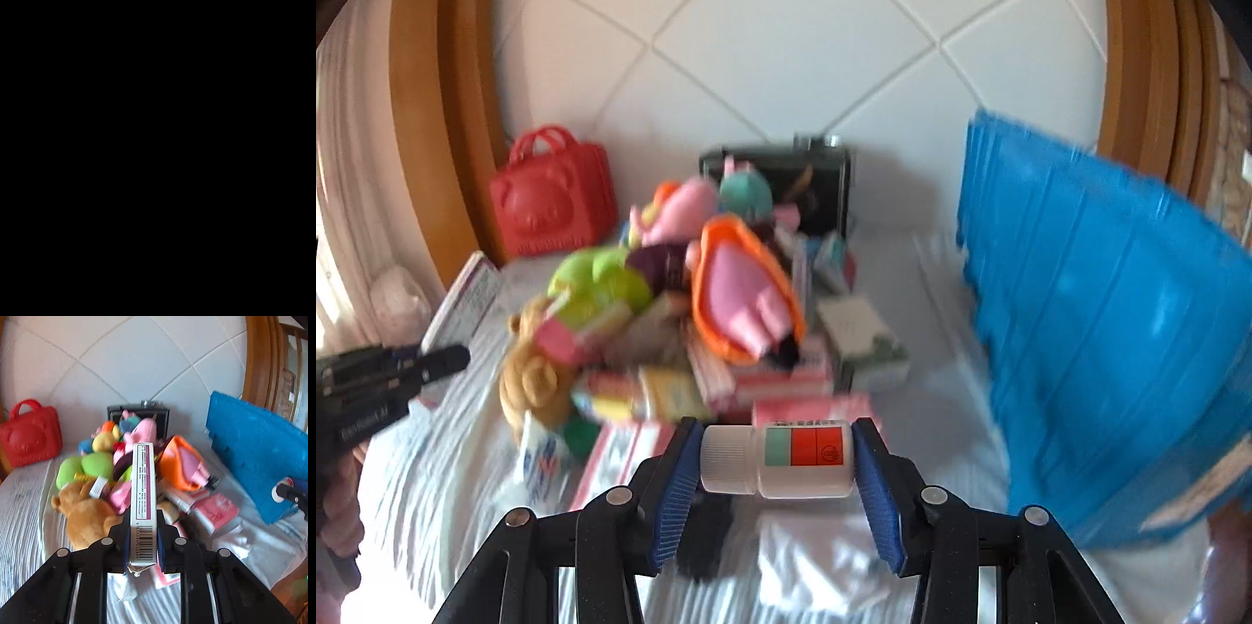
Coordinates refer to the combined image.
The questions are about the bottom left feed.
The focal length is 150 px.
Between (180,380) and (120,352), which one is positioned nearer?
(120,352)

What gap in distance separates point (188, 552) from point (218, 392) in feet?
2.252

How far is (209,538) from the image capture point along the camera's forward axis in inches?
12.58

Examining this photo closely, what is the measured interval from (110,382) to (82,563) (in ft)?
2.366

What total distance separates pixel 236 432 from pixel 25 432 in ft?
2.647

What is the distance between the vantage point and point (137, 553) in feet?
0.264

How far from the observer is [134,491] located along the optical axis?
0.327 feet

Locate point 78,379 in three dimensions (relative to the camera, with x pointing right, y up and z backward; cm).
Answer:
(-33.6, 42.5, -51.2)

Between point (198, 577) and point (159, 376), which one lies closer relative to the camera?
point (198, 577)

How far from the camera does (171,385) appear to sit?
0.690 m

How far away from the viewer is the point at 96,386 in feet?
1.860

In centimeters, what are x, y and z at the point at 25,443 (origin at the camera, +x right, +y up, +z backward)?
(-51.5, 11.6, -41.6)

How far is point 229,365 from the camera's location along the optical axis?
0.693 meters

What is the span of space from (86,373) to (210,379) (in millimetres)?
697

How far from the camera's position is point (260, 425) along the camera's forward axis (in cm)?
33.3

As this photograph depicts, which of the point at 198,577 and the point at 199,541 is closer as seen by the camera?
the point at 198,577

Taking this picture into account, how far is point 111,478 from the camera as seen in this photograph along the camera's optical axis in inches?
14.73
